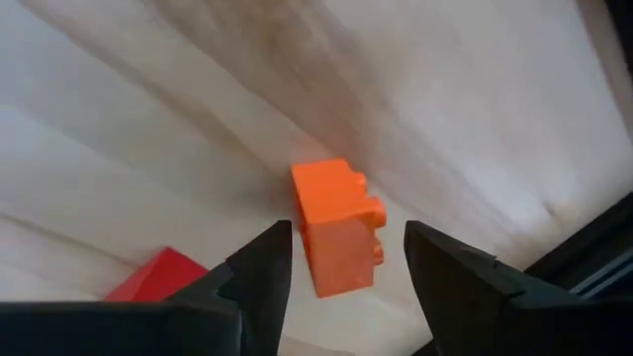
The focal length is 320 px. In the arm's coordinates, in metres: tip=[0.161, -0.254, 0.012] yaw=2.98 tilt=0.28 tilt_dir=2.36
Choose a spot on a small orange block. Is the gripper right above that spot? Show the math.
Small orange block: at (331, 214)
Going straight down, the gripper lands at: (353, 234)
Error right in the image ~ -0.010 m
Error up in the image ~ 0.016 m
Image right, in the arm's axes = (cos(yaw), sin(yaw)) = (cos(2.98), sin(2.98)) = (-0.987, 0.161)
Image up, in the arm's axes = (-sin(yaw), cos(yaw)) = (-0.161, -0.987)
Move = error right * image right + error up * image up = -0.010 * (-0.987, 0.161) + 0.016 * (-0.161, -0.987) = (0.007, -0.017) m
Goal = tip + move = (0.161, -0.254) + (0.007, -0.017) = (0.168, -0.271) m
Distance to move = sqrt(0.007**2 + (-0.017)**2) = 0.018 m
Lined up (within 0.02 m)? 0.018 < 0.02, so yes
